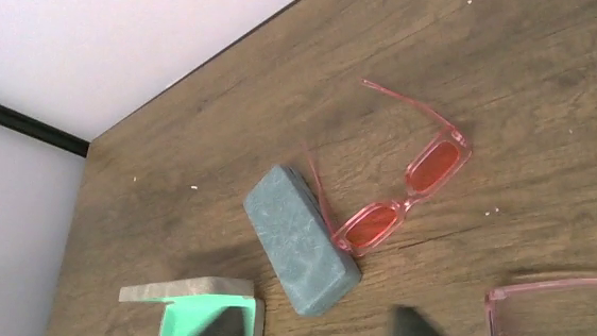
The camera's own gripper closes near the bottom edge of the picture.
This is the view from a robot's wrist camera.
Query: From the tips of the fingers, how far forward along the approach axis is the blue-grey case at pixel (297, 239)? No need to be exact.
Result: The approach depth from the fingertips to the blue-grey case at pixel (297, 239) is about 27cm.
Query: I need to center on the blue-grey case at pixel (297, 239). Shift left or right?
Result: To reach the blue-grey case at pixel (297, 239), the hand has to go left.
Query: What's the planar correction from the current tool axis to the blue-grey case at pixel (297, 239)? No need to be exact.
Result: The sideways and vertical offset from the gripper's axis to the blue-grey case at pixel (297, 239) is 2cm to the left and 15cm down.
